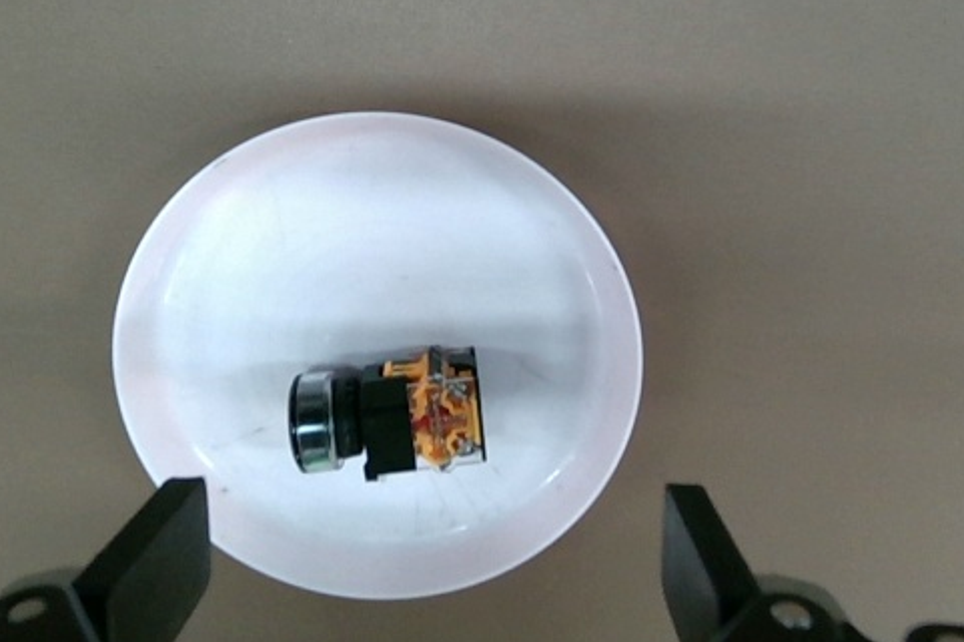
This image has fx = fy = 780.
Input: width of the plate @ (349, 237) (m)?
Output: ~0.183 meters
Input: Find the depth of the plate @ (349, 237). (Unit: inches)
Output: ~10.9 inches
